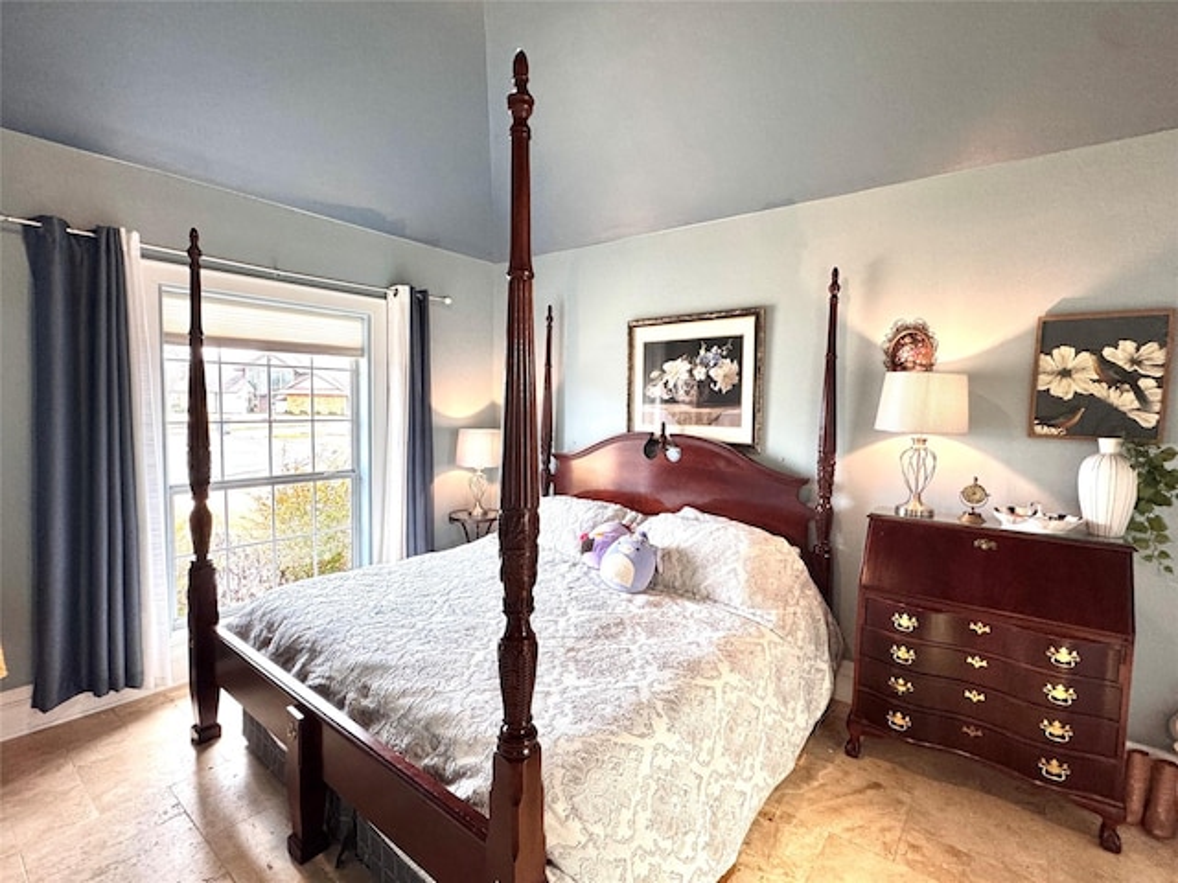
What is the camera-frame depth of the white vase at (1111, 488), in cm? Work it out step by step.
Edge pixels: (1107, 437), (1107, 538)
Physical span across the line of sight ≈ 36.2 cm
Apparent span = 538 - 437 = 101 px
Focal length ≈ 560 px
Depth = focal length * physical span / apparent span = 560 * 36.2 / 101 = 200.7 cm
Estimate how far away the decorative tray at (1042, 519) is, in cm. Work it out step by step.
Edge pixels: (993, 515), (1082, 521)
Physical span across the line of sight ≈ 33.5 cm
Apparent span = sqrt((1082 - 993)^2 + (521 - 515)^2) = 89 px
Depth = focal length * physical span / apparent span = 560 * 33.5 / 89 = 210.8 cm
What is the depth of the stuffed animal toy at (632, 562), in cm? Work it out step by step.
Edge pixels: (630, 532), (630, 594)
Physical span across the line of sight ≈ 27.6 cm
Apparent span = 594 - 532 = 62 px
Depth = focal length * physical span / apparent span = 560 * 27.6 / 62 = 249.3 cm
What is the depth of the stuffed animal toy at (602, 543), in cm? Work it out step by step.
Edge pixels: (626, 525), (589, 565)
Physical span across the line of sight ≈ 27.6 cm
Apparent span = sqrt((626 - 589)^2 + (565 - 525)^2) = 54 px
Depth = focal length * physical span / apparent span = 560 * 27.6 / 54 = 286.2 cm
